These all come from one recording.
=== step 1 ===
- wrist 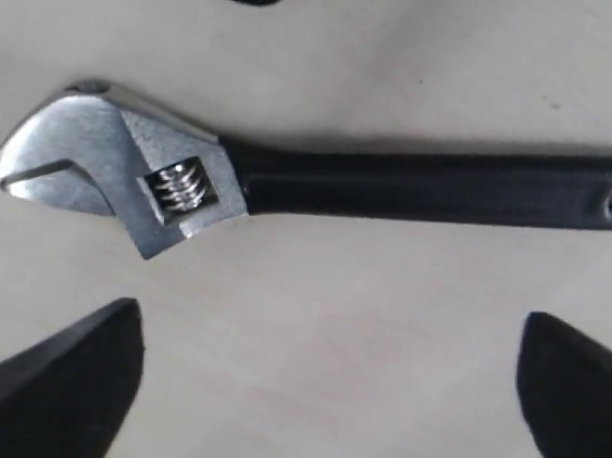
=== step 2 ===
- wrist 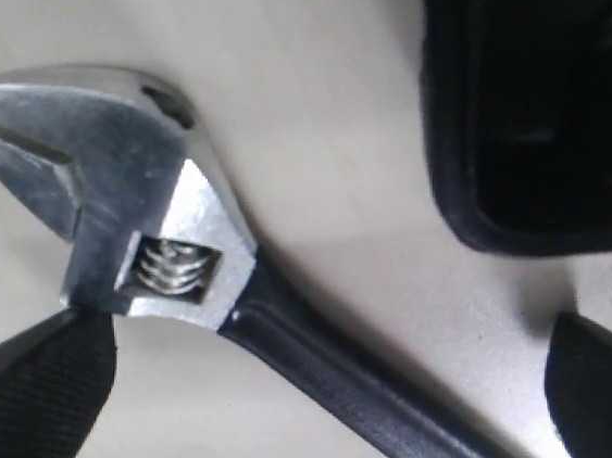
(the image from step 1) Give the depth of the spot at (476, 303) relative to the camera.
Roughly 195 mm
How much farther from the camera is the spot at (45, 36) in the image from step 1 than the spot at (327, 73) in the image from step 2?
36 mm
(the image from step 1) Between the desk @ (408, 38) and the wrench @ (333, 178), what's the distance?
Roughly 42 mm
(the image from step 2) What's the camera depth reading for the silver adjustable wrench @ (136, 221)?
Roughly 101 mm
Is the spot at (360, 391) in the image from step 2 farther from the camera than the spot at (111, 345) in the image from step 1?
Yes
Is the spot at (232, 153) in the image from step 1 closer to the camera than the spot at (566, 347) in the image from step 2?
No
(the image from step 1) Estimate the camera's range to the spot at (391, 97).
Roughly 147 mm
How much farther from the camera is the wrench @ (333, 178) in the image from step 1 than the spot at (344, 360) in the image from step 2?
27 mm
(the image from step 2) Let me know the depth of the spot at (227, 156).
Roughly 104 mm
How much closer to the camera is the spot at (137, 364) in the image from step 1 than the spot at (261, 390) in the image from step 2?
22 mm
